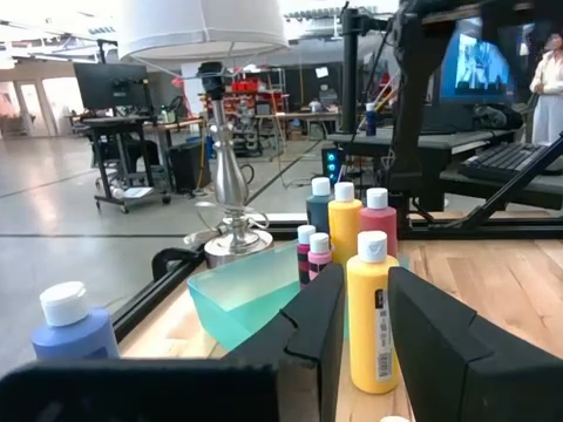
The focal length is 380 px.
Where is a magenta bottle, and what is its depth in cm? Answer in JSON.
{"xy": [377, 215], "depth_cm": 48.4}
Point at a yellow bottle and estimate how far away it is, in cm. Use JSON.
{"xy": [373, 361], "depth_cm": 36.9}
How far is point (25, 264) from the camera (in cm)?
256.3
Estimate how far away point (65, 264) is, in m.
2.53
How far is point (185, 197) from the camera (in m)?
3.79
